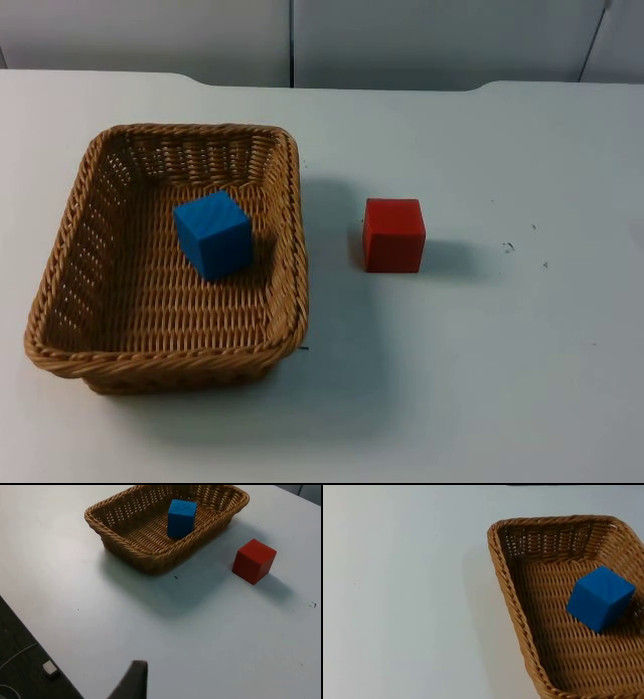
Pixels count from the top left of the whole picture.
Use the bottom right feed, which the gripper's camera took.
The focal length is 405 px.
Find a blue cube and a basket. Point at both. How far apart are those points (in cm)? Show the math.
Blue cube: pixel (600, 598), depth ≈ 46.7 cm
Basket: pixel (517, 612), depth ≈ 45.1 cm
Gap across the image ≈ 9.9 cm
Depth gap = 46.7 - 45.1 = 1.6 cm
Straight-line distance = sqrt(gap across the image^2 + depth gap^2) = sqrt(9.9^2 + 1.6^2) = 10.0 cm
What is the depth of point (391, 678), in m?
0.464
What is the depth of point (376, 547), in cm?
62.1
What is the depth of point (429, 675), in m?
0.468
